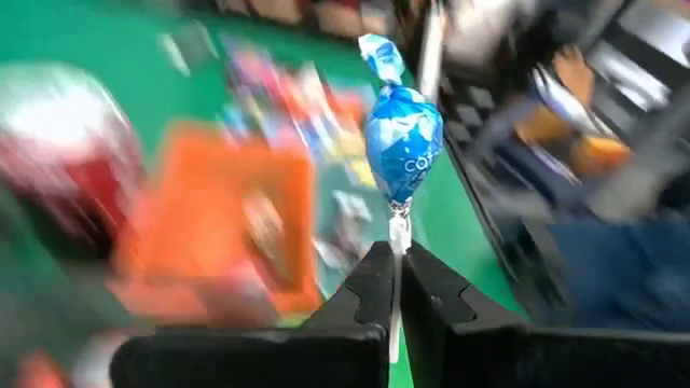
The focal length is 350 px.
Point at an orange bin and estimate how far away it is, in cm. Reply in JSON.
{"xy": [183, 247], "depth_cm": 27.4}
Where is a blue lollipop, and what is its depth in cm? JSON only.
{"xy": [403, 125], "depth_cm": 8.6}
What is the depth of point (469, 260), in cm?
36.0
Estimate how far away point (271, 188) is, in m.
0.327
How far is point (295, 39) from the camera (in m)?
0.577
